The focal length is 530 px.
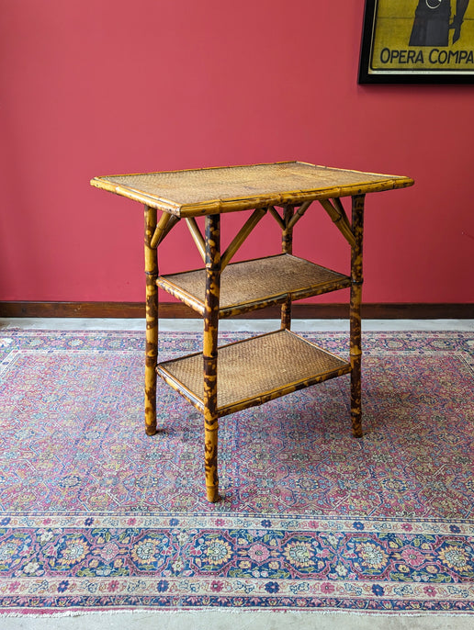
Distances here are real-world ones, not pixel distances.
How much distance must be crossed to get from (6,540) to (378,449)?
1.34 m

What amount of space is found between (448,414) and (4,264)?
8.49 feet

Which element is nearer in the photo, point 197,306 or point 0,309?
point 197,306

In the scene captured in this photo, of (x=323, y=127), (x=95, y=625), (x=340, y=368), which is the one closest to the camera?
(x=95, y=625)

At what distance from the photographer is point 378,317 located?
327cm

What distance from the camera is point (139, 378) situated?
2562mm

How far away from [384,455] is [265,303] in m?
0.79

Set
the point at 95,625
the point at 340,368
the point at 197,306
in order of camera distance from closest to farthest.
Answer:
the point at 95,625, the point at 197,306, the point at 340,368

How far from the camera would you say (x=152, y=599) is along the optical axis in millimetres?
1424

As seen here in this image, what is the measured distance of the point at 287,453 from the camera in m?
2.03

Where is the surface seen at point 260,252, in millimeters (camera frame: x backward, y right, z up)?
(-3155, 140, 373)

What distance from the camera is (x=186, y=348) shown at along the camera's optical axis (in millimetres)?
2873

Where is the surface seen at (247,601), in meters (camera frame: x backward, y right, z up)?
(-1.42, 0.03, -0.78)

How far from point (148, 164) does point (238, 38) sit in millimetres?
814

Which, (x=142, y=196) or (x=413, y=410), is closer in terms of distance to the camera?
(x=142, y=196)

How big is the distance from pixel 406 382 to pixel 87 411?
1481 mm

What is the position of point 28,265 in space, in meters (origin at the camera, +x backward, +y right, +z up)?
(-3.19, -1.24, 0.29)

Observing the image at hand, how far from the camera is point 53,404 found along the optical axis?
2347 mm

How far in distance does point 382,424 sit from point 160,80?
211 centimetres

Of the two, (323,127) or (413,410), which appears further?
(323,127)

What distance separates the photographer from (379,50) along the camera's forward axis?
2.79 metres

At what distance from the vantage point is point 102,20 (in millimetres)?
2784

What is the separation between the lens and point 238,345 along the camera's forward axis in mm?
2260
